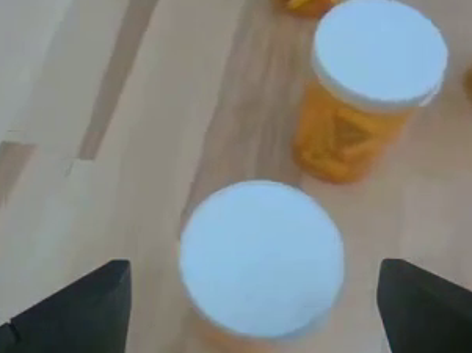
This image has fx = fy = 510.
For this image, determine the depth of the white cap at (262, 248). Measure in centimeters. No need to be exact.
About 14 cm
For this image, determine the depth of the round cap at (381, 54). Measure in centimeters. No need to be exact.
About 17 cm
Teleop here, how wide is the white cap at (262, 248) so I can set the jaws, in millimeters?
About 44 mm
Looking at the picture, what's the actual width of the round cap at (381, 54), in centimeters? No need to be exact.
About 4 cm
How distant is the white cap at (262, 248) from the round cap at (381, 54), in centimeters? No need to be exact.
About 8 cm
